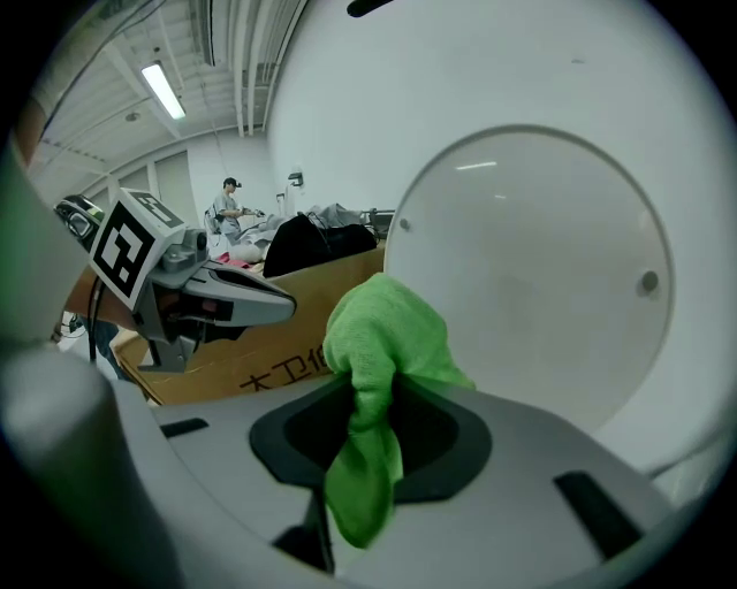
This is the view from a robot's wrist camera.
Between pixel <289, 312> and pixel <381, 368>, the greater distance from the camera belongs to pixel <289, 312>.
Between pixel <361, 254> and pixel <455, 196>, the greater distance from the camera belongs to pixel <361, 254>.
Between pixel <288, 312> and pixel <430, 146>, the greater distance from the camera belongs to pixel <430, 146>.
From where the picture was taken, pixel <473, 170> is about 5.5 inches away.
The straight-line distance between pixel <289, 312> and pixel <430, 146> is 20.1 inches.
